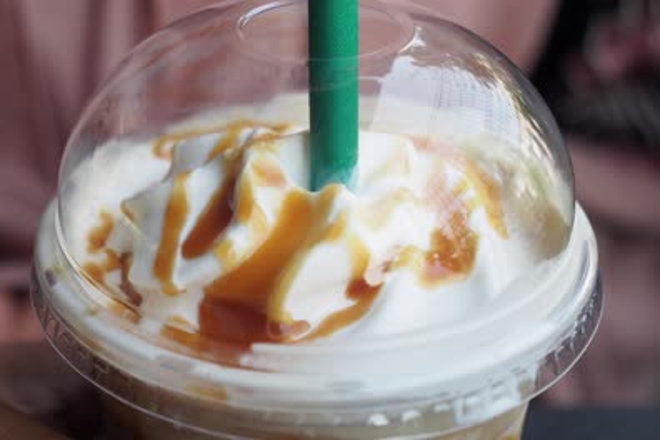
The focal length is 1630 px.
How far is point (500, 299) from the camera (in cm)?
25.4
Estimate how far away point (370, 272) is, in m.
0.251
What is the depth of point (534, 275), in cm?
26.1
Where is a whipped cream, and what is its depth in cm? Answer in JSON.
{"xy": [295, 240], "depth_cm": 25.5}
